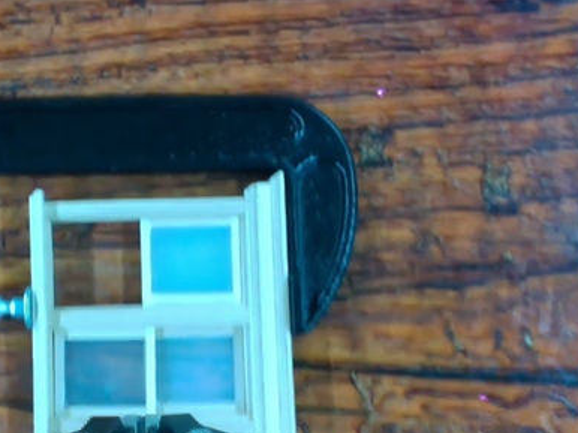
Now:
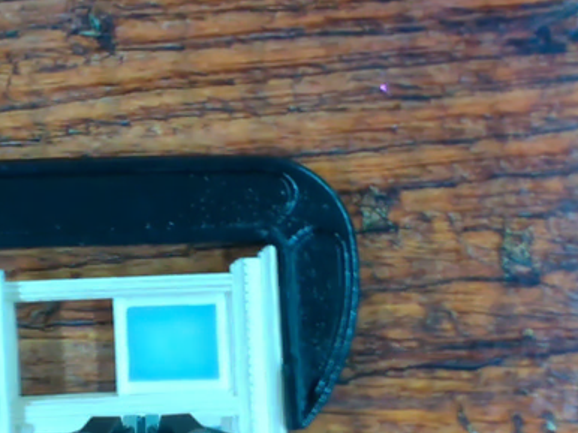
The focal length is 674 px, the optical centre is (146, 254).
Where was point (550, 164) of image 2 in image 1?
[526, 108]
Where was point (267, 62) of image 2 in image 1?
[278, 15]
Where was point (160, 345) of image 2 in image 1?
[181, 262]
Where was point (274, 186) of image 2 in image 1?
[284, 122]
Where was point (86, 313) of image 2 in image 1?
[115, 236]
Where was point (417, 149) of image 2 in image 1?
[409, 93]
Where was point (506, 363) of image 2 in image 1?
[488, 283]
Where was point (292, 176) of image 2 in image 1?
[299, 112]
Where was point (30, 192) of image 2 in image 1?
[69, 125]
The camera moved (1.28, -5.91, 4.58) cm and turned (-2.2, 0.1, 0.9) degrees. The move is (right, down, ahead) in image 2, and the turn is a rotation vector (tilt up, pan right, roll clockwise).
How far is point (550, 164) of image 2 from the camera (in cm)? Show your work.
Match in image 1: (526, 108)
Lens distortion: small
Without the rotation = (526, 108) rotated by (2.2, -0.1, -0.9) degrees = (525, 75)
Shift in y = 75 − 164 = -89 px
Pixels from centre = 75 − 254 = -179 px
Depth = (focal length × move down − pixels from centre × move ahead) ÷ shift = (674 × (-5.91) − (-179) × 4.58) ÷ (-89) = (-3983.34 − (-819.82)) ÷ (-89) = -3163.52 ÷ (-89) = 35.5 cm
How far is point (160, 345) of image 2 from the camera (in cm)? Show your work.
Match in image 1: (181, 262)
Lens distortion: small
Without the rotation = (181, 262) rotated by (2.2, -0.1, -0.9) degrees = (180, 236)
Shift in y = 236 − 345 = -109 px
Pixels from centre = 236 − 254 = -18 px
Depth = (focal length × move down − pixels from centre × move ahead) ÷ shift = (674 × (-5.91) − (-18) × 4.58) ÷ (-109) = (-3983.34 − (-82.44)) ÷ (-109) = -3900.9 ÷ (-109) = 35.8 cm
